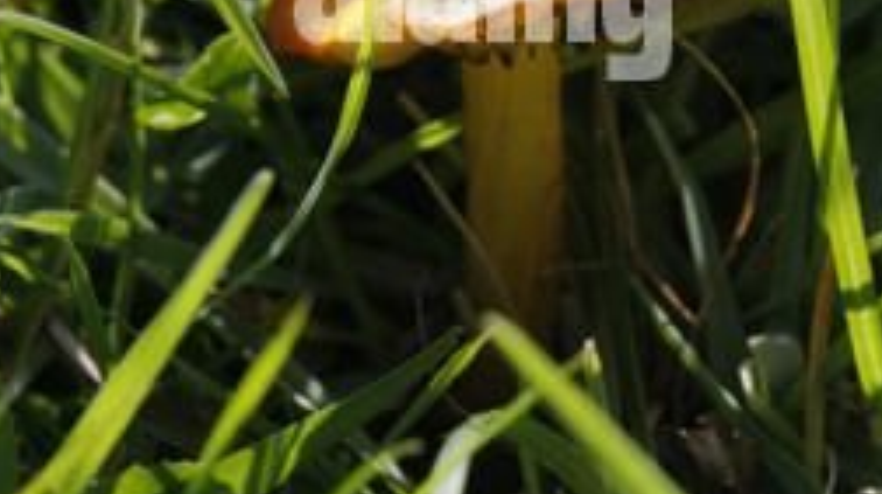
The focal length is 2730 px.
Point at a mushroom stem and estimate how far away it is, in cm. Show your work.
Location: (516, 187)
Edge pixels: (512, 50), (537, 341)
Apparent size = √((537 - 512)² + (341 - 50)²) = 292 px
True size ≈ 2.5 cm
Distance from the camera = focal length × true size / apparent size = 2730 × 2.5 / 292 = 23.4 cm
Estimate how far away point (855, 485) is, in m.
0.218
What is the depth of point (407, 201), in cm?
25.5
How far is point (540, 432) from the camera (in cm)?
20.7
